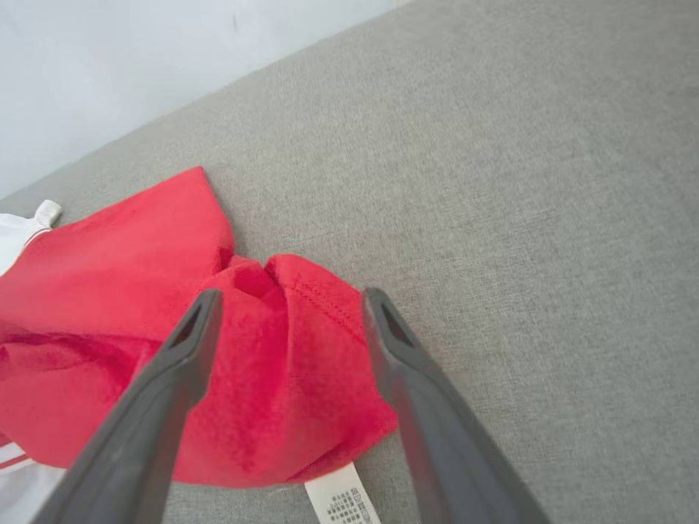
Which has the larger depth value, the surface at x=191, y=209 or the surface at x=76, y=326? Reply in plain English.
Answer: That's the surface at x=191, y=209.
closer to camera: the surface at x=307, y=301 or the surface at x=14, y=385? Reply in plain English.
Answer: the surface at x=307, y=301
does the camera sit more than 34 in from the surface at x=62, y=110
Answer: no
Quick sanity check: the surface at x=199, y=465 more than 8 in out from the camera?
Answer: no
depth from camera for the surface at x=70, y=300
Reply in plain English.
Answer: It's roughly 8.0 in from the lens.
